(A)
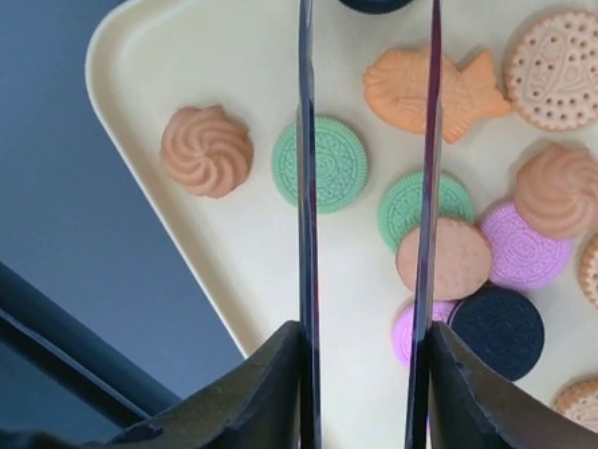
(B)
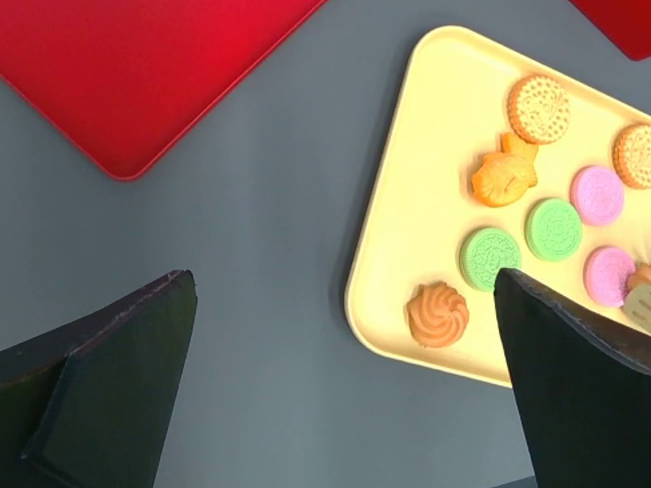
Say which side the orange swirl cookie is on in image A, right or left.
right
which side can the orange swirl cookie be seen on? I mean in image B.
right
